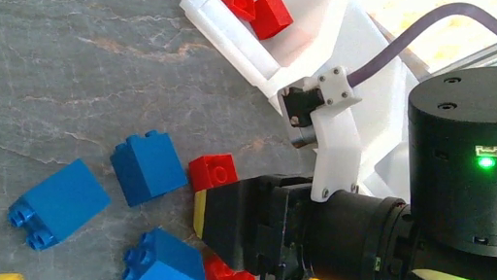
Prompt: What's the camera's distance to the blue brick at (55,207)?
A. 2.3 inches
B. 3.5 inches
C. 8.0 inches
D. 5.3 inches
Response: C

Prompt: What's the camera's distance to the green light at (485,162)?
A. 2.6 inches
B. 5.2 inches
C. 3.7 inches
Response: B

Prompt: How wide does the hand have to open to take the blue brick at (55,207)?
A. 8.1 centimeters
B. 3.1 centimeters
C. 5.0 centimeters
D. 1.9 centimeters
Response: B

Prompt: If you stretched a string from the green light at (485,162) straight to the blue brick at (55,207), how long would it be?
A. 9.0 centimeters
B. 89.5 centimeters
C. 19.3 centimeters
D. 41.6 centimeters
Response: C

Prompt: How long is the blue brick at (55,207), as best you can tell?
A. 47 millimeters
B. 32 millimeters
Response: A

